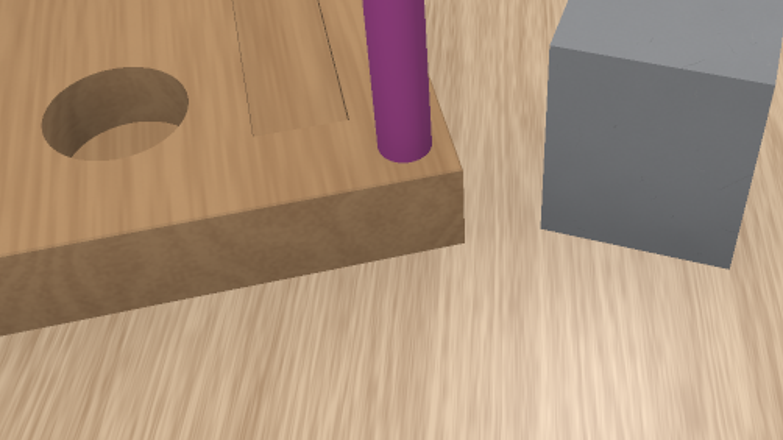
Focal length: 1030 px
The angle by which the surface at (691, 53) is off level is 0 degrees.
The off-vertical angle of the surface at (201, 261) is 0 degrees.
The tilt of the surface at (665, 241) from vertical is 0 degrees.
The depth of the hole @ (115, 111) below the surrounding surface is 0.020 m.
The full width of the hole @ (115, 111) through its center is 0.038 m.
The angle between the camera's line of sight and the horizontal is 47 degrees.
